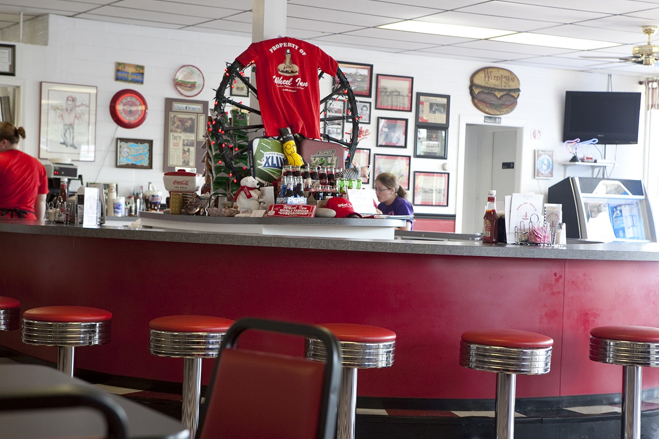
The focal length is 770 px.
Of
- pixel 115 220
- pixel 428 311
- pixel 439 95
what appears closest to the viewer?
pixel 428 311

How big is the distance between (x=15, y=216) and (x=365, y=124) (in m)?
4.39

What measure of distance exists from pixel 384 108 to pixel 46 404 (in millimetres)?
8071

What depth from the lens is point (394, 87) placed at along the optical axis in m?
9.07

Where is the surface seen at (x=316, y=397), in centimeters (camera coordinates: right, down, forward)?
(-3, 37, 160)

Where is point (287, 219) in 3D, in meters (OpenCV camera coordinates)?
(-0.23, 0.00, 4.22)

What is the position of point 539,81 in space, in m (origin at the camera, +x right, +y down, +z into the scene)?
(2.64, -1.73, 9.72)

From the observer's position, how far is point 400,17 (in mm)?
7324

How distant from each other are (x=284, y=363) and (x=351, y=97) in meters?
3.51

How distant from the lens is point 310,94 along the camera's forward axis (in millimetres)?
4933

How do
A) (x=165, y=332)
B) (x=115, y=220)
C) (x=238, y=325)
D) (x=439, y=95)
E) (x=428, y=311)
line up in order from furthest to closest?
1. (x=439, y=95)
2. (x=115, y=220)
3. (x=428, y=311)
4. (x=165, y=332)
5. (x=238, y=325)

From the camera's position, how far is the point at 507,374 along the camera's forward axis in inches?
125

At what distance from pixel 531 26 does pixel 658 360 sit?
4853 millimetres

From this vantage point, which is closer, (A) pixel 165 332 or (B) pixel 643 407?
(A) pixel 165 332

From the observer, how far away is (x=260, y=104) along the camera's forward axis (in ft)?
15.7

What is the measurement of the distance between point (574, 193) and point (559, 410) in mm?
5523

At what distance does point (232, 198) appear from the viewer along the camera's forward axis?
15.6 feet

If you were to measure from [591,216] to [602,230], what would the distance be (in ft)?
0.67

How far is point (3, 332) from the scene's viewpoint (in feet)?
16.5

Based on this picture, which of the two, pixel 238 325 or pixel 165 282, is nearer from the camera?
pixel 238 325

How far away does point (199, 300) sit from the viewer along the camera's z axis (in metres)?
3.86

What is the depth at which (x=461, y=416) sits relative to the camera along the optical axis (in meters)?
3.66

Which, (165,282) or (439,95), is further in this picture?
(439,95)
